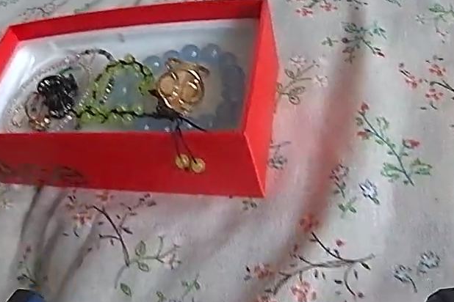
Operator: Tell me whether the red box at pixel (54, 158) needs to go down or up in the image to reach the gold charm at pixel (181, 86).
Robot: up
Operator: if the fingers only open to 0.04 m, is the gold charm at pixel (181, 86) too wide for them? Reply YES or NO.
Robot: NO
Operator: If the robot picked up the red box at pixel (54, 158), which horizontal direction would it need to carry it to reach the gold charm at pixel (181, 86)?
Robot: right
